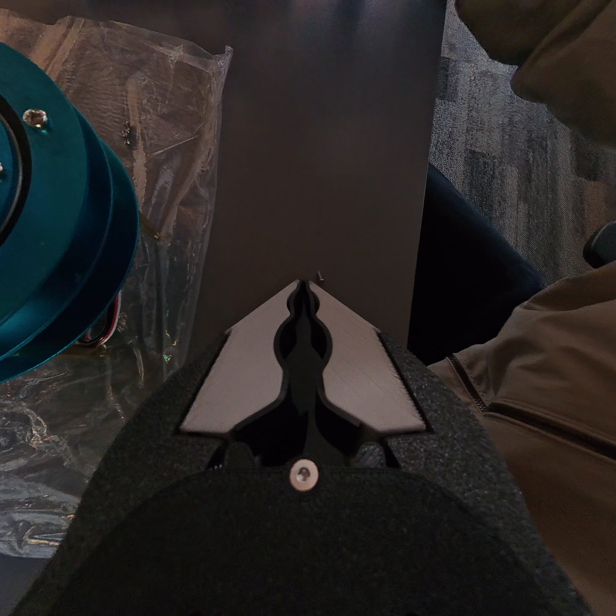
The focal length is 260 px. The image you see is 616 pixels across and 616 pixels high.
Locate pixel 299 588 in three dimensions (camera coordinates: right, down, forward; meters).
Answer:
(-0.001, 0.042, 0.038)

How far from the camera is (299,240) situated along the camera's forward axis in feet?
0.532

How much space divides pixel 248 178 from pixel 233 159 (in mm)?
17

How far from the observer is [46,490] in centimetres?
12.2

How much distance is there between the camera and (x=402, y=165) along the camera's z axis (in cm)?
18.1

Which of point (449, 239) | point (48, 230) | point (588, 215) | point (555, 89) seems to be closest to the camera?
point (48, 230)

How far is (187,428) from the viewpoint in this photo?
0.210 ft

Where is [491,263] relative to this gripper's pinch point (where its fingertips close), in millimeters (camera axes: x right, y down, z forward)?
(215, -38, 151)

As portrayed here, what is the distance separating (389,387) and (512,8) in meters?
0.319

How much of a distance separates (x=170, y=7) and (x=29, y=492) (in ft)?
1.040

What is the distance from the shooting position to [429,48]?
206mm

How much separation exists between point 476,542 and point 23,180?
0.142 m

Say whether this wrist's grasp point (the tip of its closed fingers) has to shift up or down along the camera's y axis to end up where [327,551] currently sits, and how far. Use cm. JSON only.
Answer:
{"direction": "down", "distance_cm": 5.4}

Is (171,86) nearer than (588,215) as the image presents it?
Yes

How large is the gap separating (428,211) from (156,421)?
1.144 ft

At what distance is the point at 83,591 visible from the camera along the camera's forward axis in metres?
0.038

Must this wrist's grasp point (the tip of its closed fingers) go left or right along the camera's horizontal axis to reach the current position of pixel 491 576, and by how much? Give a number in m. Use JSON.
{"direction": "right", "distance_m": 0.028}

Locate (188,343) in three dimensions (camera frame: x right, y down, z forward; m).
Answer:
(-0.066, 0.020, 0.143)

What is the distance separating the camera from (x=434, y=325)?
0.980 ft

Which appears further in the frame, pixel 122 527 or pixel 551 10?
pixel 551 10

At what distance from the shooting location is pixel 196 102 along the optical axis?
0.175 m

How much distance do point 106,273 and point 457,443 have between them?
12.3cm

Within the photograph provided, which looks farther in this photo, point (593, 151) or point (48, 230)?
point (593, 151)

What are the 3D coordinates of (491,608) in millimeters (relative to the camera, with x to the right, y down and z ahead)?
(26, 43, 37)

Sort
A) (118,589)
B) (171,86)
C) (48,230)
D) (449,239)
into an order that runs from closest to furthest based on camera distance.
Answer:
(118,589), (48,230), (171,86), (449,239)

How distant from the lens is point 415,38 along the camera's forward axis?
0.680ft

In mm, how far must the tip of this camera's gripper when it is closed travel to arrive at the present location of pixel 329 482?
113
